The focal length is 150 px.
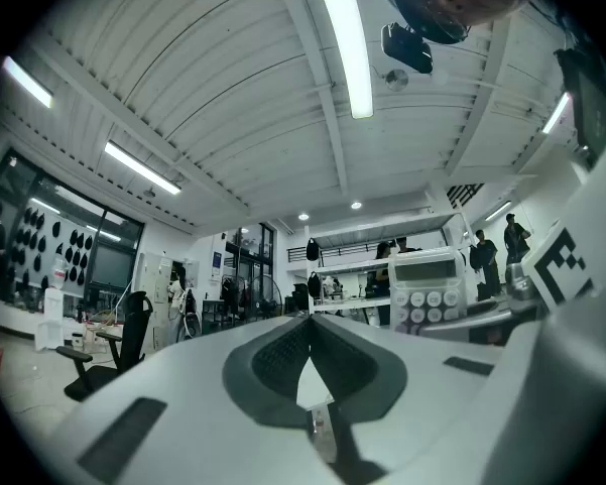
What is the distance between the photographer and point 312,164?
2066mm

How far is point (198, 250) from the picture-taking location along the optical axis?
3646mm

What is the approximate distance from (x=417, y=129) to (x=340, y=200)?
158.0 cm

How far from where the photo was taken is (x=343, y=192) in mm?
2388

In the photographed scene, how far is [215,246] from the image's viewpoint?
4257 mm

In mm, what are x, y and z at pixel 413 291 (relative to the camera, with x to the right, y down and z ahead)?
(128, 58, 147)

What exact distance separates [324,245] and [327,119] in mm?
1616

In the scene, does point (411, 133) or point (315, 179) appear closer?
point (411, 133)

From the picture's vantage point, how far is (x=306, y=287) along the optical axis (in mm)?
2773

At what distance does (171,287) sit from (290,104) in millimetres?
3181

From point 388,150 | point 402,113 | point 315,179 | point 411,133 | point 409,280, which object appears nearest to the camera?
point 409,280

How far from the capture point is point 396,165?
203.1 centimetres

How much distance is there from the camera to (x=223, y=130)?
1411mm

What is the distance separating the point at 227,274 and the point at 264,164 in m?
3.99

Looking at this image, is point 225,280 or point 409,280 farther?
point 225,280

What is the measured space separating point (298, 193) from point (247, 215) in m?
1.15

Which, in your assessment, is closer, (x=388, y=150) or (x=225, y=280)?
(x=388, y=150)

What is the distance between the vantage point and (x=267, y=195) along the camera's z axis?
8.781ft

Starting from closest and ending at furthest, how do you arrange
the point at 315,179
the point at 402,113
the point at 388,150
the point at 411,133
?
the point at 402,113 → the point at 411,133 → the point at 388,150 → the point at 315,179

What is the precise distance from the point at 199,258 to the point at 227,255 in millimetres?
1301

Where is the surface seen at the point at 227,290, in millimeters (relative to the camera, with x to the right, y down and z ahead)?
(-2310, 1474, 4273)

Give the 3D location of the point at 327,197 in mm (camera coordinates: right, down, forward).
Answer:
(417, -792, 2556)

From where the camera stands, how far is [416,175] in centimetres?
211.0
